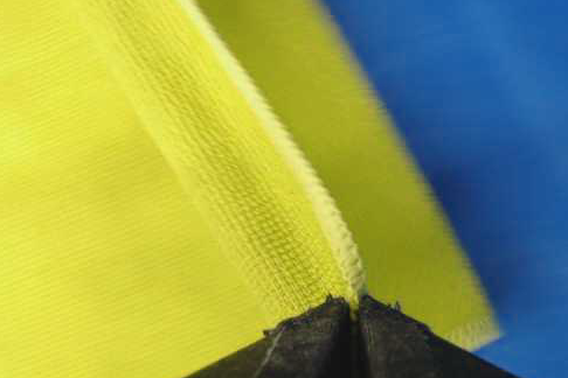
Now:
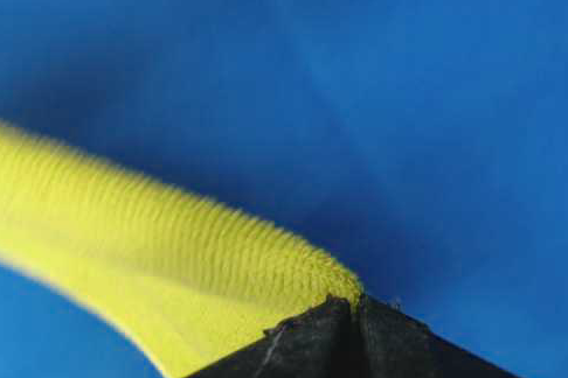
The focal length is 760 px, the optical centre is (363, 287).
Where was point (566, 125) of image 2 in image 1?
out of view
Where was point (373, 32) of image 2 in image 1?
out of view
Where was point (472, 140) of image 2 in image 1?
out of view
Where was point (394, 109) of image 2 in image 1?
out of view
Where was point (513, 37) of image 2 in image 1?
out of view
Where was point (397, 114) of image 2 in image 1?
out of view
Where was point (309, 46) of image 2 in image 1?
out of view
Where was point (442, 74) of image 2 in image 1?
out of view
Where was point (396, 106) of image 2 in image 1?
out of view
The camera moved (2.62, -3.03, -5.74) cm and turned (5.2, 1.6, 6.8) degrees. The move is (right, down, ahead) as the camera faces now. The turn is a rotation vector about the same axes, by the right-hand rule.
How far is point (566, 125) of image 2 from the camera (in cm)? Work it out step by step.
Same point in image 1: out of view, so can't triangulate
Estimated depth ≈ 32.4 cm
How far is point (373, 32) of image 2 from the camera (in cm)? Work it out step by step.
Same point in image 1: out of view, so can't triangulate
Estimated depth ≈ 34.0 cm
